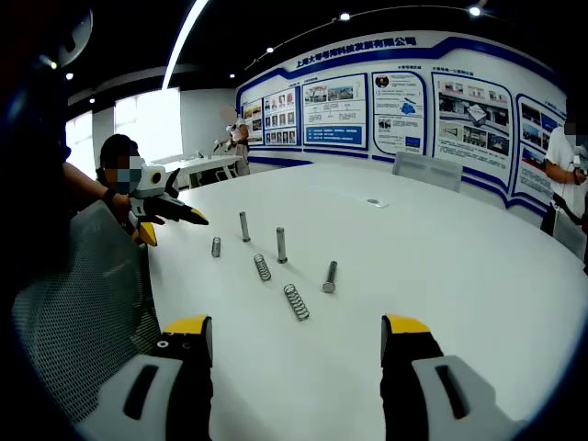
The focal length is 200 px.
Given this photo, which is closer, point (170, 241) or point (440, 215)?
point (170, 241)

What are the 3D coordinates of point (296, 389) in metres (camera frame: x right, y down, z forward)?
(-0.001, 0.145, 0.128)

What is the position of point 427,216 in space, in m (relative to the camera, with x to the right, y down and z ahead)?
(0.372, -0.030, 0.465)

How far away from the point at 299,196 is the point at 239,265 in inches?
14.74

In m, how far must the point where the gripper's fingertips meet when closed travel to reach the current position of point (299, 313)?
0.095

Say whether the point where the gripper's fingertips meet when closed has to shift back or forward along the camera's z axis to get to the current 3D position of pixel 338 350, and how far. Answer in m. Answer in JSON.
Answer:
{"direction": "forward", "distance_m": 0.040}

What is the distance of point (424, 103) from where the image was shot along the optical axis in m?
1.431

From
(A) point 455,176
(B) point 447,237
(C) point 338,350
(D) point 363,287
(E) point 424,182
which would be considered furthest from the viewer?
(E) point 424,182

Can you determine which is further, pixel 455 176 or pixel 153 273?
pixel 455 176

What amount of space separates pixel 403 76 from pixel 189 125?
14.552 feet

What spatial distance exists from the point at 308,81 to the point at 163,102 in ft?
10.954

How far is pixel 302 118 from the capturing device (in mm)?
2827

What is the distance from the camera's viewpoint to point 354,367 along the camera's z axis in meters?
0.145

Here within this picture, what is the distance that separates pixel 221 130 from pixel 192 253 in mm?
4959

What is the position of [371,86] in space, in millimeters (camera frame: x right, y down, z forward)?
(906, -1719, 1795)

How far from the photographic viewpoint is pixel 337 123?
239.5 cm

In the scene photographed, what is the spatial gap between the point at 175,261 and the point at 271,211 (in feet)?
0.908

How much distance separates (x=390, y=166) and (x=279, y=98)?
2427 mm

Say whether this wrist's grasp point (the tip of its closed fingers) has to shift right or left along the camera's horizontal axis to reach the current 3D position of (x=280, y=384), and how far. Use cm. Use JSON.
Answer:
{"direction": "left", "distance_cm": 2.0}

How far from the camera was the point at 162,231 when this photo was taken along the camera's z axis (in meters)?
0.416

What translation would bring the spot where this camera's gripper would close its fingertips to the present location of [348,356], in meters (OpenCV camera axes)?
(0.047, 0.068, 0.033)

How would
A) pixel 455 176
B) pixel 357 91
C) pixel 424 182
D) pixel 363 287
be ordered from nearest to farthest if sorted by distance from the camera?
pixel 363 287 < pixel 455 176 < pixel 424 182 < pixel 357 91

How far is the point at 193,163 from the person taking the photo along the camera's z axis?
7.283 feet

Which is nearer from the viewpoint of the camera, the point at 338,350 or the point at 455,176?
the point at 338,350

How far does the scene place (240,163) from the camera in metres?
2.618

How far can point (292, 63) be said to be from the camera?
2.505 m

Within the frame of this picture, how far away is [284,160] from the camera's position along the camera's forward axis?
11.657ft
